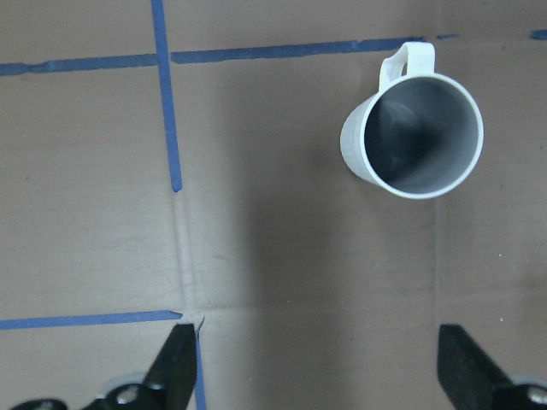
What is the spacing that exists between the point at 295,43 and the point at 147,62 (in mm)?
133

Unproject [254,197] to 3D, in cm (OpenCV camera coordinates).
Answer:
(-2.2, -0.6, 37.5)

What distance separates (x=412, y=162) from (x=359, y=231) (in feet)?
0.265

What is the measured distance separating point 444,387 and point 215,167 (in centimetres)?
27.6

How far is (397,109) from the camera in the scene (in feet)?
1.166

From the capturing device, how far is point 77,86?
35.7 cm

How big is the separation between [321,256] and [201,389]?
0.610 feet

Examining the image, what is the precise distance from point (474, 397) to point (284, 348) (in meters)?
0.300

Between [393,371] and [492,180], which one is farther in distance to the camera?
[393,371]

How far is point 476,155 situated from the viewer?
0.861 feet

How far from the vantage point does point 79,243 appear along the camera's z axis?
0.382m

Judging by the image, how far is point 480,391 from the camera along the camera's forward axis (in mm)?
114

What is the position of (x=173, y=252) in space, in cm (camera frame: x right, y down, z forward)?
(-10.1, 4.7, 38.3)

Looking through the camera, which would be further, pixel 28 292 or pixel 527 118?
pixel 28 292

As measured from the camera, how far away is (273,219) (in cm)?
37.8

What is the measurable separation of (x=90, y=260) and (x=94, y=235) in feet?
0.087

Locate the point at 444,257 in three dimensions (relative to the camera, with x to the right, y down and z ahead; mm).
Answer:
(161, 52, 383)

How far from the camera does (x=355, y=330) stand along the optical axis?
1.297 ft

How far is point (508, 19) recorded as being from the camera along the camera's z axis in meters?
0.349

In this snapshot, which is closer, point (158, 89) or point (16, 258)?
point (158, 89)

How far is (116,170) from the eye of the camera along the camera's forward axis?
0.370 meters
